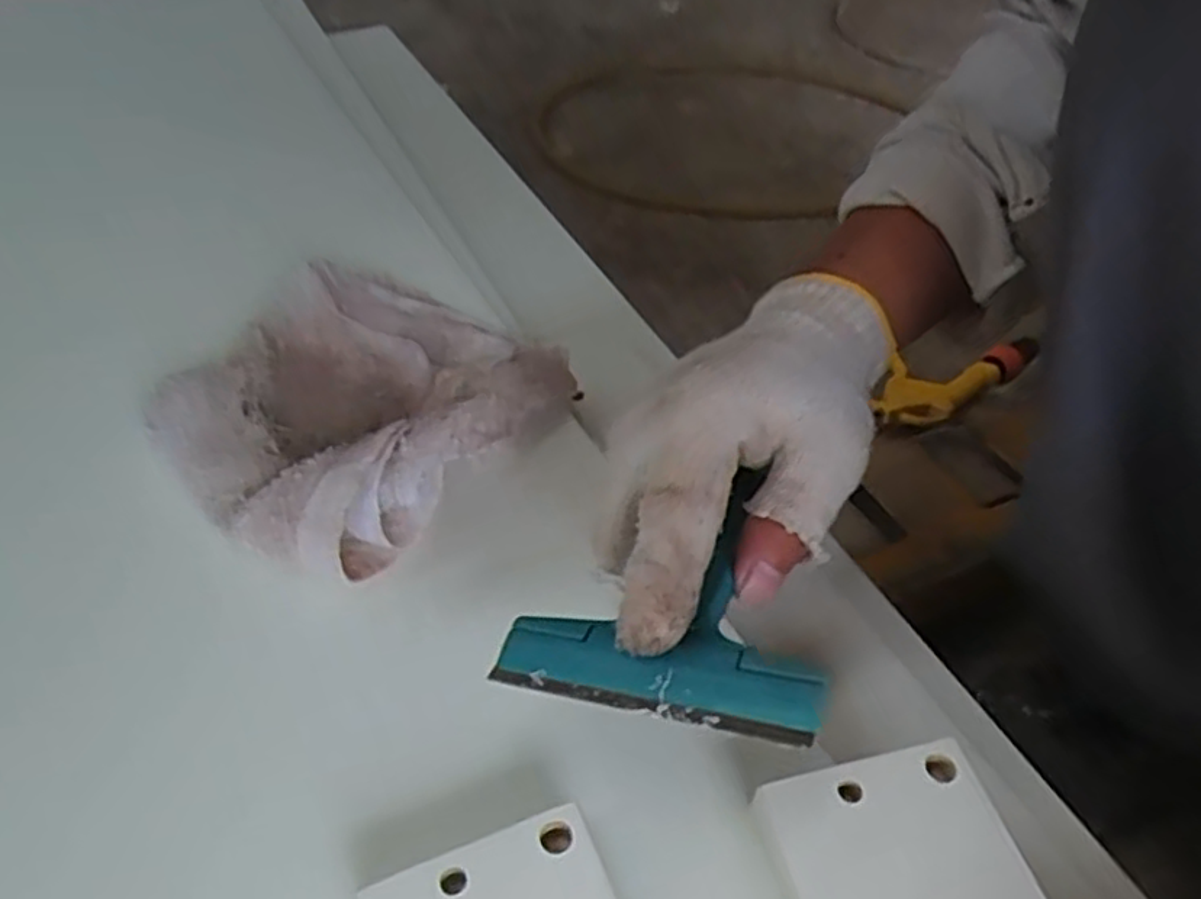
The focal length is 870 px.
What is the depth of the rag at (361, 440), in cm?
39.9
